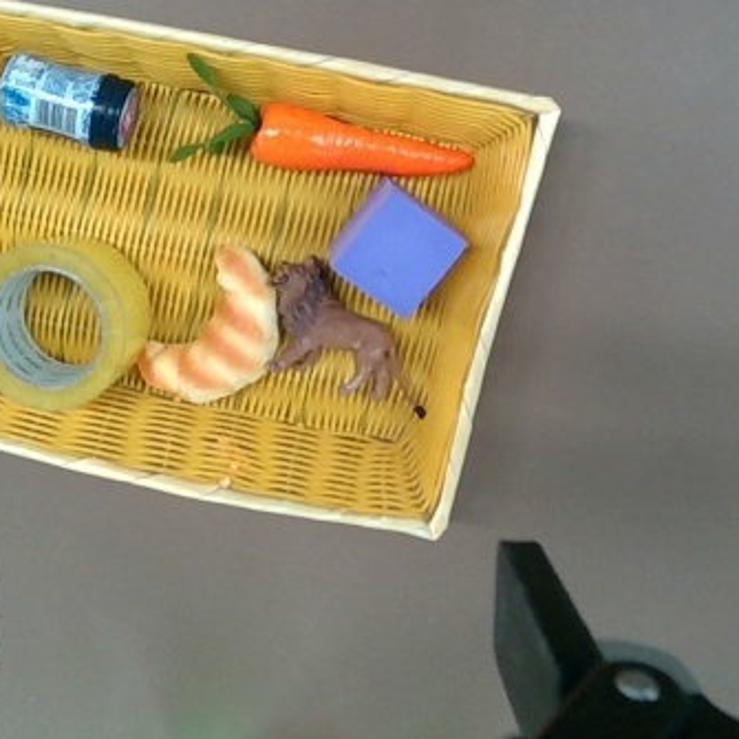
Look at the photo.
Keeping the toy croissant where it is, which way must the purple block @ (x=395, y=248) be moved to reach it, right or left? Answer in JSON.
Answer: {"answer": "left"}
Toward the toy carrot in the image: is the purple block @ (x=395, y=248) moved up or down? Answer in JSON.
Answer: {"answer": "up"}
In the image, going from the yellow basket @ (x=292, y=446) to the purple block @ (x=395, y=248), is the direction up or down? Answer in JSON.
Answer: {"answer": "up"}
